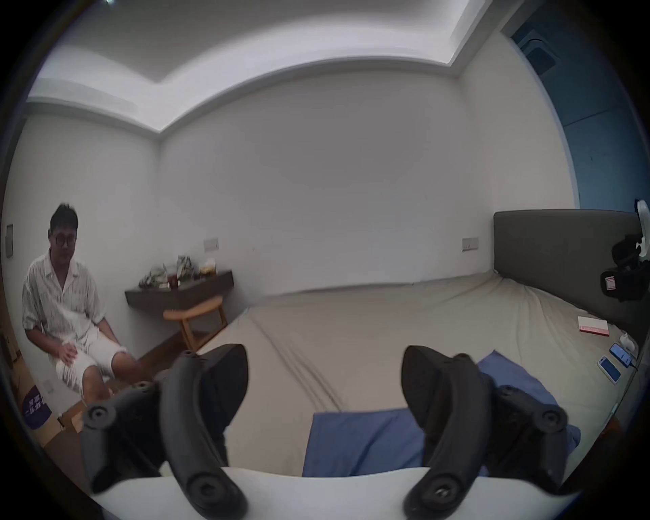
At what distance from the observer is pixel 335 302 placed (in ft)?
4.000

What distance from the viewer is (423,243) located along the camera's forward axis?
1.336 m

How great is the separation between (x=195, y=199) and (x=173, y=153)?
2.435 ft

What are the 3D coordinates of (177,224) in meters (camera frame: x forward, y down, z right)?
(1.557, -0.369, -1.503)

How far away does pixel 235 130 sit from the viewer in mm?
1342

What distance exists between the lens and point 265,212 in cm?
143.4

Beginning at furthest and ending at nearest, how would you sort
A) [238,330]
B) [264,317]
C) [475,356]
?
1. [264,317]
2. [238,330]
3. [475,356]

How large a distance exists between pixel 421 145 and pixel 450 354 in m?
1.434

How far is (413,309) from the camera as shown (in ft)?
3.108

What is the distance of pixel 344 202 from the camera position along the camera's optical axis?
1356 millimetres

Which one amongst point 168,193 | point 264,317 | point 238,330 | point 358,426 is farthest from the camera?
point 168,193

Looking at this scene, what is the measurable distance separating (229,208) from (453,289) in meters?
1.823

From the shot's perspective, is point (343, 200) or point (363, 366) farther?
point (343, 200)

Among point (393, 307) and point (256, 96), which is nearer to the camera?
point (393, 307)

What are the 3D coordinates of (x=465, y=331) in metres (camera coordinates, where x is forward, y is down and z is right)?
(0.635, 0.295, 0.586)

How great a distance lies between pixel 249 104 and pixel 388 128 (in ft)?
4.104

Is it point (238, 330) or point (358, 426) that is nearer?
point (358, 426)

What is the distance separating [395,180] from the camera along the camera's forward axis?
1.283 meters

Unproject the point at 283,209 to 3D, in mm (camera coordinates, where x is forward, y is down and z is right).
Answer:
(1415, -394, -323)

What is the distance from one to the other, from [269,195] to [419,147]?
48.63 inches

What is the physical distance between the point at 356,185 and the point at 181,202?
166.2cm

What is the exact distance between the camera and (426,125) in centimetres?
116.4

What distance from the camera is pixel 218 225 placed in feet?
4.925
